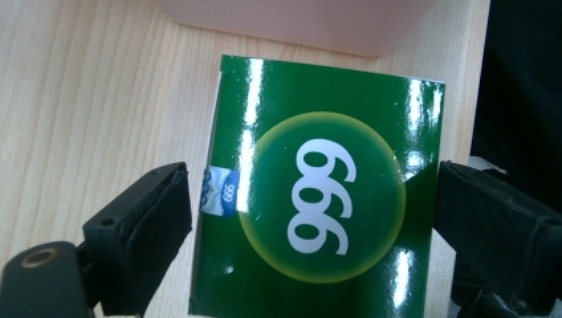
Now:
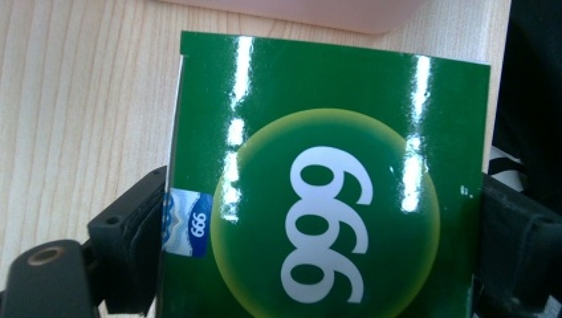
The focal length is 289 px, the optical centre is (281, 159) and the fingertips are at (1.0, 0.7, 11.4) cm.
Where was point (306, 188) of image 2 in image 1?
[307, 168]
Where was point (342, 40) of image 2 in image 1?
[342, 61]
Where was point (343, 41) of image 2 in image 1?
[343, 62]
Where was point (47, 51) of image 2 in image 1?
[99, 65]
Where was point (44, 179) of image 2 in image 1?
[90, 170]
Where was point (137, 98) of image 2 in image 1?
[170, 105]
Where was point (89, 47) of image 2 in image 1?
[133, 62]
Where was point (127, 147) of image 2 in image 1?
[160, 145]
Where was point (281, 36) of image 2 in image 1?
[291, 57]
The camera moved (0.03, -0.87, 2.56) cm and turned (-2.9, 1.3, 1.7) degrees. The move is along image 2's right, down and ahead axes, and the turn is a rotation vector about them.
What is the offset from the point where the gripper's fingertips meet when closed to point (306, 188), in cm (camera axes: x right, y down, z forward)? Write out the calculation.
Same point in image 1: (307, 168)
Lens distortion: small
Corrected for the turn = (307, 168) rotated by (2.9, -1.3, -1.7) degrees = (300, 153)
Disparity in y = 153 − 188 = -35 px
Pixels from centre = 153 − 159 = -6 px
Depth = (focal length × move down − pixels from centre × move ahead) / disparity = (289 × (-0.87) − (-6) × 2.56) / (-35) = (-251.43 − (-15.36)) / (-35) = -236.07 / (-35) = 6.7 cm
Right of the camera = (x − centre x) × depth / focal length = (306 − 281) × 6.7 / 289 = 0.6 cm
Down from the camera = (y − centre y) × depth / focal length = (188 − 159) × 6.7 / 289 = 0.7 cm
Offset = (right, down, depth) − fingertips = (0.6, 0.7, 6.7) − (1.0, 0.7, 11.4) = (-0.4, 0.0, -4.7) cm
Between the fingers? maybe
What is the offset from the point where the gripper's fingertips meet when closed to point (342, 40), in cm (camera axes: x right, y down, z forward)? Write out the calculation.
Same point in image 1: (342, 61)
Lens distortion: small
Corrected for the turn = (342, 61) rotated by (2.9, -1.3, -1.7) degrees = (333, 43)
Disparity in x = 333 − 342 = -9 px, too small to triangulate
Depth by eye ≈ 14.5 cm
Right of the camera = (x − centre x) × depth / focal length = (342 − 281) × 14.5 / 289 = 3.1 cm
Down from the camera = (y − centre y) × depth / focal length = (40 − 159) × 14.5 / 289 = -6.0 cm
Offset = (right, down, depth) − fingertips = (3.1, -6.0, 14.5) − (1.0, 0.7, 11.4) = (2.1, -6.7, 3.1) cm
Between the fingers? no
